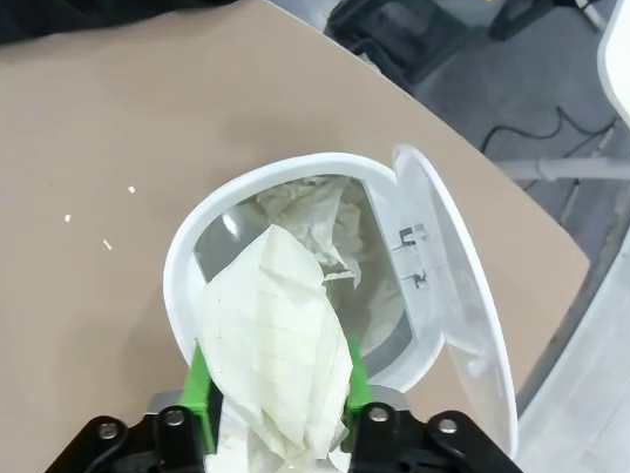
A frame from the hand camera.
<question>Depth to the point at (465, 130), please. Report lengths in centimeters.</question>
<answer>Looks like 125cm.</answer>
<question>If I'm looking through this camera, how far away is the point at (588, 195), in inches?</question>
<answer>Close to 55in.</answer>
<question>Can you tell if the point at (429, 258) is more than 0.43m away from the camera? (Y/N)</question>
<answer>N</answer>
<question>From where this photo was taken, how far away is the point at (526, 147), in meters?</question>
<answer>Around 1.30m.</answer>
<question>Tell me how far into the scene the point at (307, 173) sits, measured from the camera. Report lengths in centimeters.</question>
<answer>Estimated at 19cm.</answer>
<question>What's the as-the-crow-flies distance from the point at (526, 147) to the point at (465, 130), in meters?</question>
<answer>~0.25m</answer>
